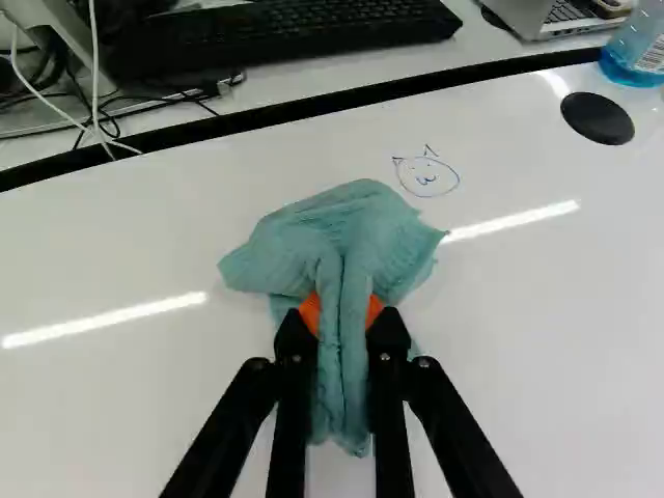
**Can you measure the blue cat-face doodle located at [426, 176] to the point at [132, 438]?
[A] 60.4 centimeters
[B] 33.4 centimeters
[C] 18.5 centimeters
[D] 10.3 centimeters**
[B] 33.4 centimeters

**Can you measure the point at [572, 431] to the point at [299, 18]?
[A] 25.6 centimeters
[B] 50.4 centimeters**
[B] 50.4 centimeters

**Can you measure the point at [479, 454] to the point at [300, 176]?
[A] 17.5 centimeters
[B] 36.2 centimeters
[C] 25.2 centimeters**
[C] 25.2 centimeters

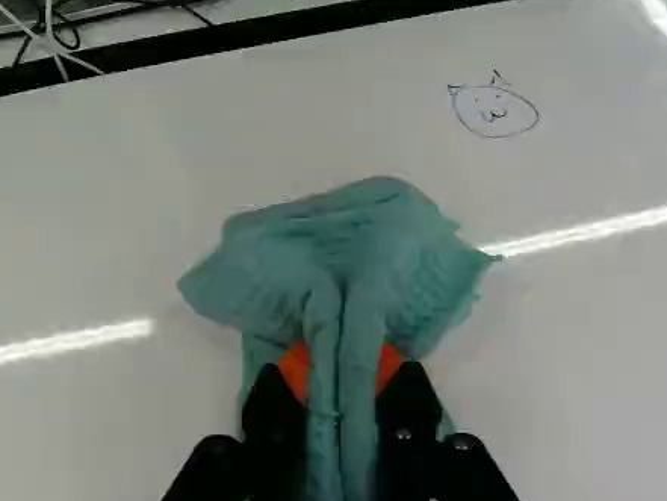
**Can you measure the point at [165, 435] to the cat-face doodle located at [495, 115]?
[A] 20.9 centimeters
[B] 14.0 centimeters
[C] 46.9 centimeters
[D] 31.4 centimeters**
[D] 31.4 centimeters

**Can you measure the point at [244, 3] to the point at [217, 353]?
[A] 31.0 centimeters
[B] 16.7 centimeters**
[A] 31.0 centimeters

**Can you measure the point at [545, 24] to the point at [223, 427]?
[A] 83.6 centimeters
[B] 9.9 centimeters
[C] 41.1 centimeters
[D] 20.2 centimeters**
[C] 41.1 centimeters

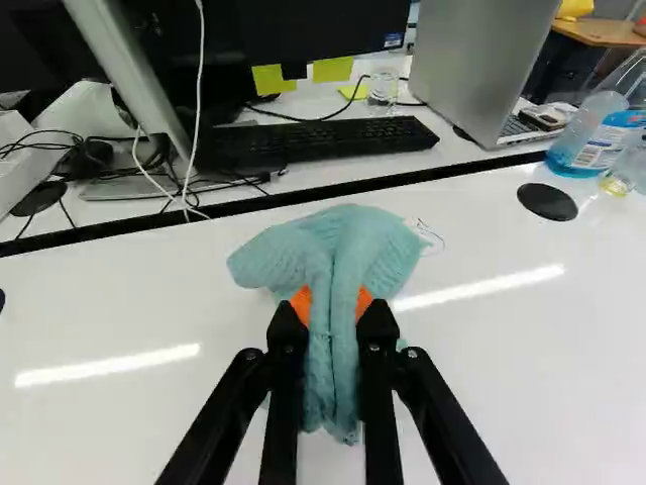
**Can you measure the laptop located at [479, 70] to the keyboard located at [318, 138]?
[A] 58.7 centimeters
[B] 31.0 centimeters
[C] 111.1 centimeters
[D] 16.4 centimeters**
[B] 31.0 centimeters

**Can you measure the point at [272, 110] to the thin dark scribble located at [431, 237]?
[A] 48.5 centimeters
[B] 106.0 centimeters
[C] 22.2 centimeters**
[A] 48.5 centimeters

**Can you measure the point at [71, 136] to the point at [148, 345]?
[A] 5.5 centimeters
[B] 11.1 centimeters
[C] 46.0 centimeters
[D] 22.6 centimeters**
[C] 46.0 centimeters

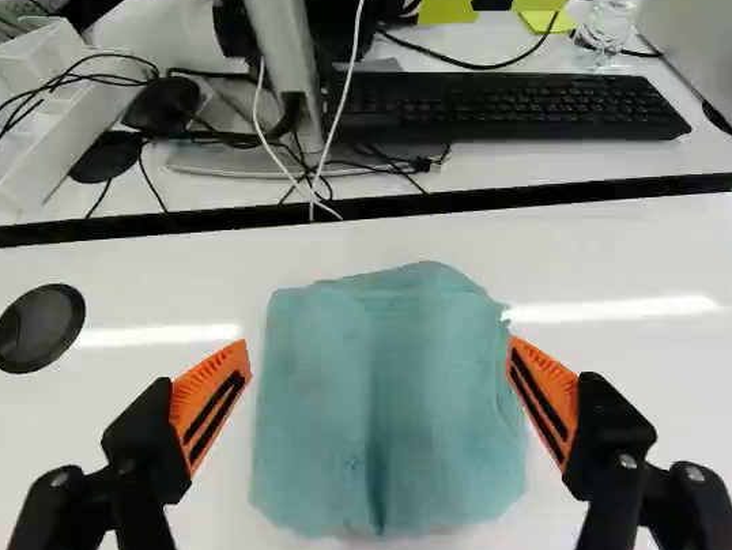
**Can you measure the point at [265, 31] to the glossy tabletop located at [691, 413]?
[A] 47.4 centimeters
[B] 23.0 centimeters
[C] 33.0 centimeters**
[A] 47.4 centimeters

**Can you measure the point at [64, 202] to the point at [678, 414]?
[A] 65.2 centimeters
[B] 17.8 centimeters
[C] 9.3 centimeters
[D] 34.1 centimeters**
[A] 65.2 centimeters

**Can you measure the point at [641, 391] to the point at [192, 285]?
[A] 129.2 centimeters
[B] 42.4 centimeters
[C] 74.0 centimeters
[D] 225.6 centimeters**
[B] 42.4 centimeters

